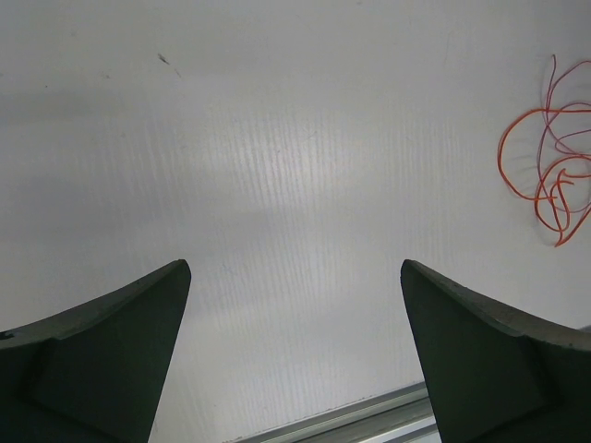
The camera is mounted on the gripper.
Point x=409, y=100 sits 267 mm from the camera.
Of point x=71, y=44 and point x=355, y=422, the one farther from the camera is point x=355, y=422.
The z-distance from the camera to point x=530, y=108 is 304 mm.
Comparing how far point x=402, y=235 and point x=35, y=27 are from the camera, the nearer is point x=35, y=27.
